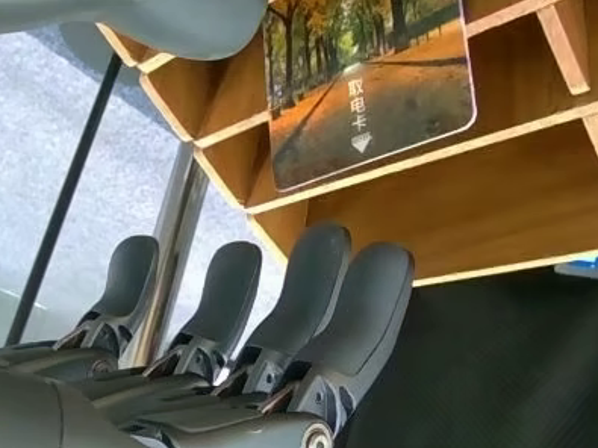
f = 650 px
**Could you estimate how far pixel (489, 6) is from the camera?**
Around 4.7 inches.

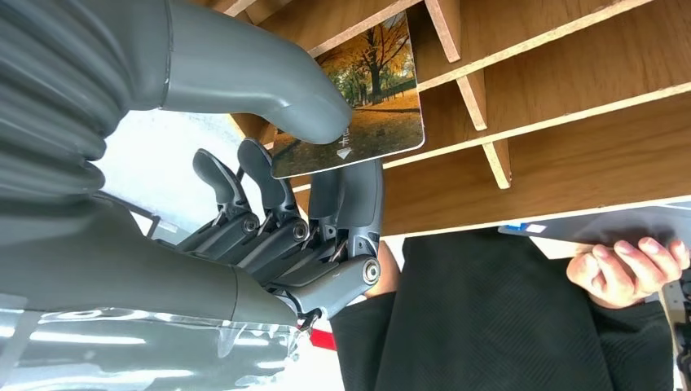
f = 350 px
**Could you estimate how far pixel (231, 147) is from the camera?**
Around 60.8 inches.

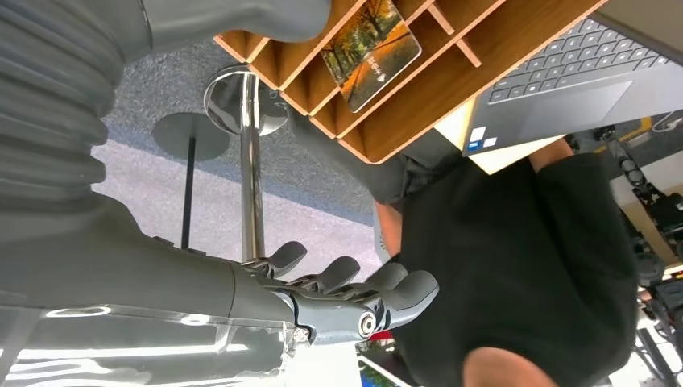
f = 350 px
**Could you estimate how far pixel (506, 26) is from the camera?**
Around 6.7 inches.

